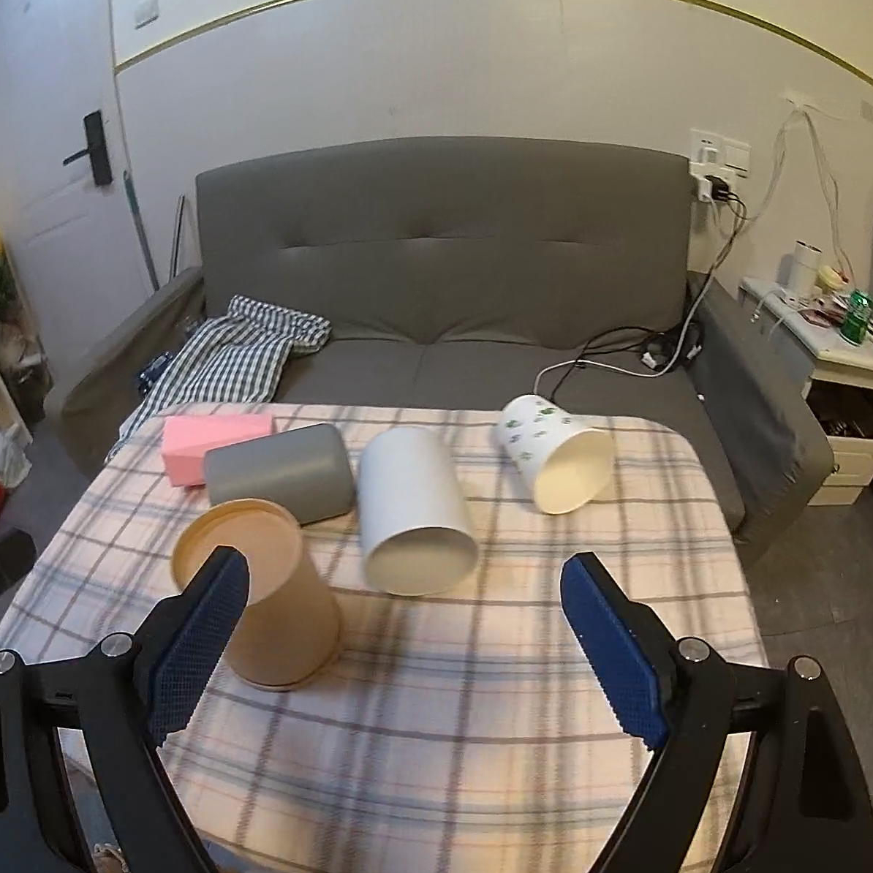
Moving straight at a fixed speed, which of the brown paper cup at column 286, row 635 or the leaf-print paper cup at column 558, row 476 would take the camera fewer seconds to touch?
the brown paper cup
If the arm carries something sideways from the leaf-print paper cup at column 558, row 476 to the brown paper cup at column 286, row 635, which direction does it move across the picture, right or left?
left
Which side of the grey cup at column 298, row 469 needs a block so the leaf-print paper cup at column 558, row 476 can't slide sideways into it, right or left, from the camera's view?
right
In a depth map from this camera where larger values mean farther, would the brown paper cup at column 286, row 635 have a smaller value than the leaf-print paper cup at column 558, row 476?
yes
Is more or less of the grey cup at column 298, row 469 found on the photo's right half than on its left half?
less
